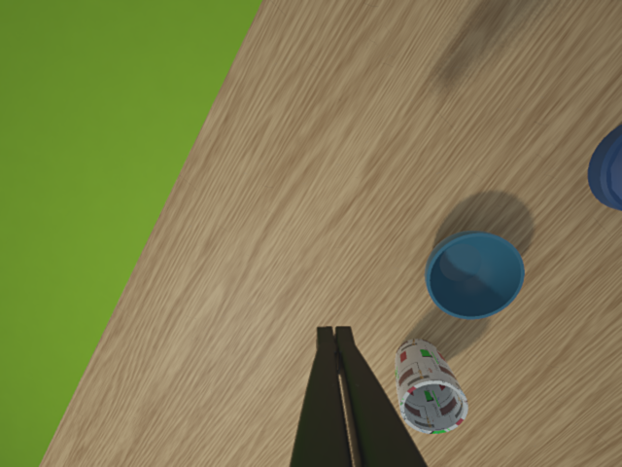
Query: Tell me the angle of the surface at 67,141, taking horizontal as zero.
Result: 0 degrees
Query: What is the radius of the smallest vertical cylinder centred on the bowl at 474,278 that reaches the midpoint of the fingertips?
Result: 0.136 metres
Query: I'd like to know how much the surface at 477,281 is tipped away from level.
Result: 42 degrees
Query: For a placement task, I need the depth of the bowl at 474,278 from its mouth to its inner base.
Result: 0.040 metres
